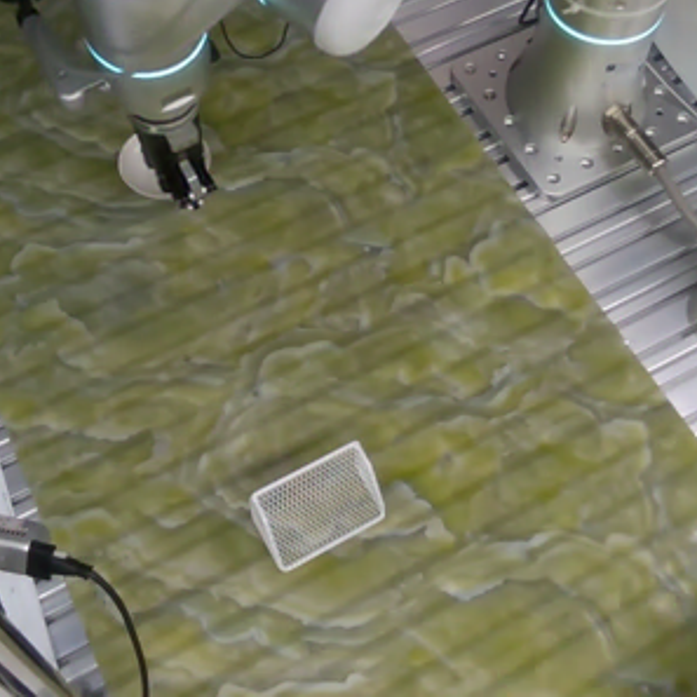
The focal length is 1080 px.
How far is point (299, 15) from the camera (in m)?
0.826
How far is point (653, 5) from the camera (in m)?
1.082
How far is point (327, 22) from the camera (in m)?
0.812
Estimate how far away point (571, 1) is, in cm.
109.1
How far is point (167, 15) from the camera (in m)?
0.806
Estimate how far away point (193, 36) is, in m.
0.860
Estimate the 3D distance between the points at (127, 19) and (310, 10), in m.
0.136
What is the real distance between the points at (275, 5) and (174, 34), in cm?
8.1
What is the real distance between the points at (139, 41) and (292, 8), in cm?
11.9
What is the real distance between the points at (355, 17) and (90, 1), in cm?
19.5
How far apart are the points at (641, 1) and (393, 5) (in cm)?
34.3
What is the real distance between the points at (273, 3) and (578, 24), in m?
0.398
